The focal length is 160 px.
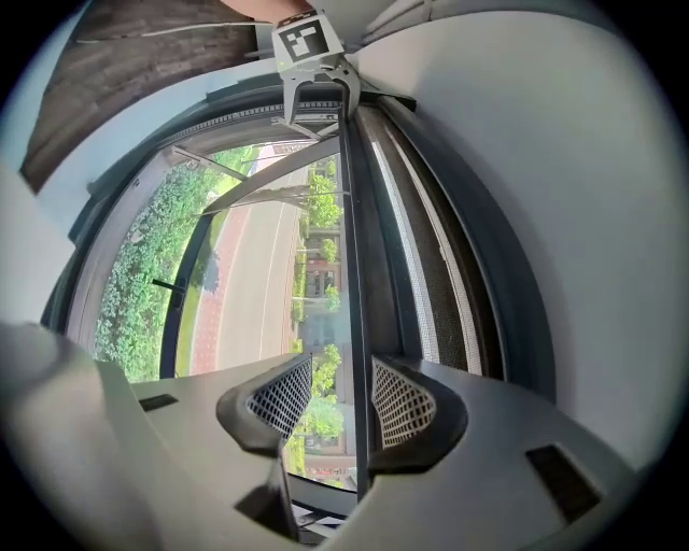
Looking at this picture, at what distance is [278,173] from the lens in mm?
457

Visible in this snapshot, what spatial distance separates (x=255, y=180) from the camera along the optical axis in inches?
18.30

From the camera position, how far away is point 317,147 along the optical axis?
0.41m

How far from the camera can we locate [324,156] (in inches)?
16.44

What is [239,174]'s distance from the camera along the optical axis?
18.55 inches

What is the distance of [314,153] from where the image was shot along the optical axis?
1.375ft
